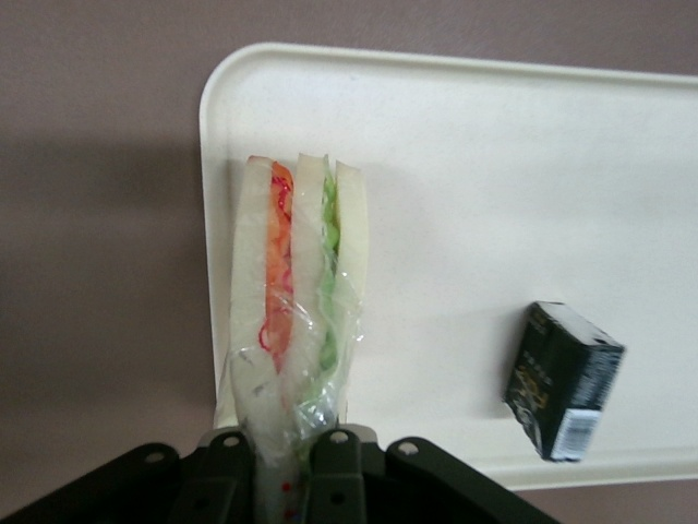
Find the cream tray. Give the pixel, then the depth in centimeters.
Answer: column 469, row 164, 22.8 centimeters
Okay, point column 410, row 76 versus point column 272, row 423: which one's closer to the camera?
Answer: point column 272, row 423
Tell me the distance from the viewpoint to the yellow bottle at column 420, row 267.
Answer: I can't see the yellow bottle here.
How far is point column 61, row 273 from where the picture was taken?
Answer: 22.4 centimeters
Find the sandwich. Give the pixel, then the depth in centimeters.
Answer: column 295, row 317, 13.3 centimeters
